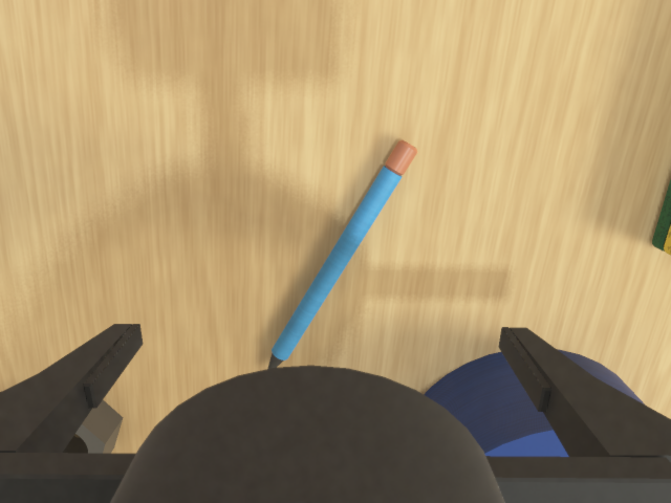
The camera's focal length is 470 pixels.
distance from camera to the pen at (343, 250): 17.4 centimeters.
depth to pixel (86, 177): 17.5 centimeters.
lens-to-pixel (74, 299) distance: 19.2 centimeters.
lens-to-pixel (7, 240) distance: 18.4 centimeters.
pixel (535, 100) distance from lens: 16.2 centimeters.
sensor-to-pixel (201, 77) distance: 16.2 centimeters.
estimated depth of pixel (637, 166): 16.9 centimeters.
